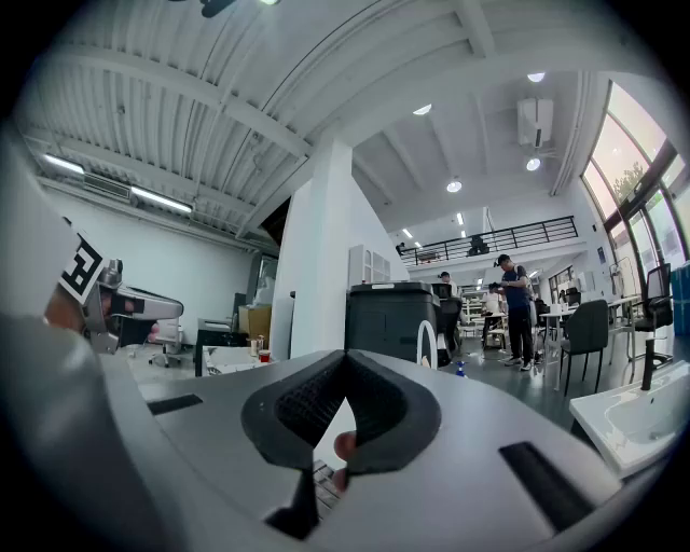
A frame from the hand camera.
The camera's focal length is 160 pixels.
In this photo, of the spot at pixel (301, 133) and the spot at pixel (468, 155), the more distant one is the spot at pixel (468, 155).
Of the spot at pixel (362, 233) and the spot at pixel (295, 341), the camera is closer to the spot at pixel (295, 341).
Comparing the spot at pixel (474, 202) and the spot at pixel (314, 275), the smaller distance from the camera belongs to the spot at pixel (314, 275).
The picture puts the spot at pixel (381, 318) at a depth of ninety-four centimetres.
Taking depth into account, the spot at pixel (362, 233) and the spot at pixel (314, 275) are two hundred twenty-eight centimetres apart.
